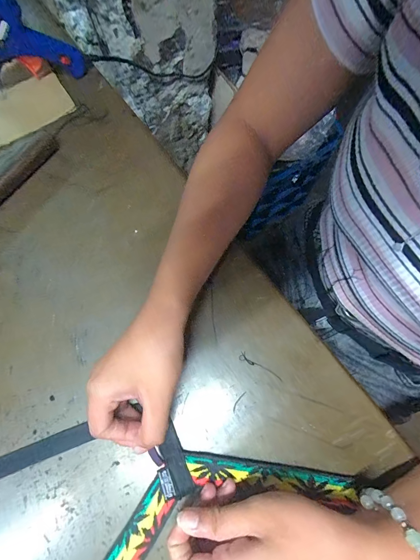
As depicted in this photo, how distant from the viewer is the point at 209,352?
264 mm

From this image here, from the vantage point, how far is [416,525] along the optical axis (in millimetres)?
183

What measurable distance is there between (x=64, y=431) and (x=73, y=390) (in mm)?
35

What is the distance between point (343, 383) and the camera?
26.1cm

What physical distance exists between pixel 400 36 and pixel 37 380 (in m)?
0.367

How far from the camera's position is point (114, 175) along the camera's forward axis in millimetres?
330

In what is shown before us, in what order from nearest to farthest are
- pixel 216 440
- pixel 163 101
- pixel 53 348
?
pixel 216 440
pixel 53 348
pixel 163 101

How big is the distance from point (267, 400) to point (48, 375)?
208 mm

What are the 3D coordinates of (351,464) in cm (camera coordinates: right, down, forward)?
(11.8, 15.6, 23.7)

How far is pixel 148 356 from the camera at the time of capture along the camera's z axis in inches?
7.85

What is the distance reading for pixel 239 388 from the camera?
256 mm

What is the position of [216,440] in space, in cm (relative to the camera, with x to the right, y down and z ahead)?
(0.5, 14.2, 24.2)

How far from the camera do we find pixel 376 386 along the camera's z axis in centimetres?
37.7

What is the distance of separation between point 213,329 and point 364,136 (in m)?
0.192

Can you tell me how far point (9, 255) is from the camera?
0.984 ft

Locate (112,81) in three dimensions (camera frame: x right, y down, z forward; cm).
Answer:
(-15.6, -31.1, 45.7)

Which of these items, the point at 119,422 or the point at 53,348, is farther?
the point at 53,348

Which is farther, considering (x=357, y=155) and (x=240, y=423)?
(x=240, y=423)

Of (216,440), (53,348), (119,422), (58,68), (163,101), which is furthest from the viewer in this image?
(163,101)

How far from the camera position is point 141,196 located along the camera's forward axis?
0.319 metres

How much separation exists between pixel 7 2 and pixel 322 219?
431 mm

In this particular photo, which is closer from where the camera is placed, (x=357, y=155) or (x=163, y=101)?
(x=357, y=155)

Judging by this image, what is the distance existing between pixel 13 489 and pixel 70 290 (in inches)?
7.20
